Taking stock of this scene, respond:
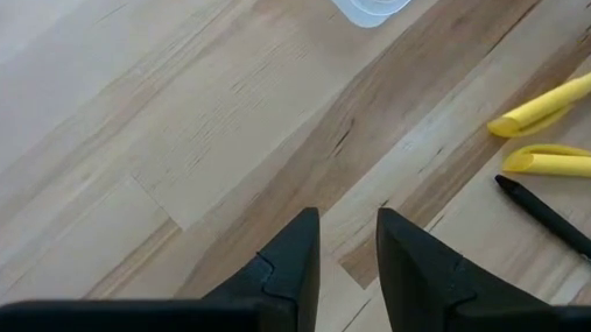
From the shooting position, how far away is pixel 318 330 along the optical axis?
197mm

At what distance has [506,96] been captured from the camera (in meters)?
0.21

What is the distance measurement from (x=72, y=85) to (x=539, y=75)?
0.875 ft

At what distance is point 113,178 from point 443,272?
0.18 m

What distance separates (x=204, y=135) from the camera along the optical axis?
20.7 centimetres

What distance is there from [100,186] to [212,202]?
2.29 inches

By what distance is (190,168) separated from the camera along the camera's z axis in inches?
8.06

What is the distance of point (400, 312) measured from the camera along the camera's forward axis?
8.4cm

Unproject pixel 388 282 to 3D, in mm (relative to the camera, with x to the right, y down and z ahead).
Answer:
(23, 28, 91)

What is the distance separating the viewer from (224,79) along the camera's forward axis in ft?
0.69

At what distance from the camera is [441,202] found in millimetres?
207

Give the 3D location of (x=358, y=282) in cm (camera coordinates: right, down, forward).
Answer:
(3.4, 6.2, 20.0)

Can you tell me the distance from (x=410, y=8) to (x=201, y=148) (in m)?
0.15

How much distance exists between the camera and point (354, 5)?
0.19 meters

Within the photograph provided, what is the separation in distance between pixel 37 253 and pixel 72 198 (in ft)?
0.10

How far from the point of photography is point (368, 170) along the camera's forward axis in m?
0.21

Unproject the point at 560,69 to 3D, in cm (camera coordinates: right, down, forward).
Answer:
(16.1, -5.9, 21.8)

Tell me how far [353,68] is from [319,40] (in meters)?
0.03
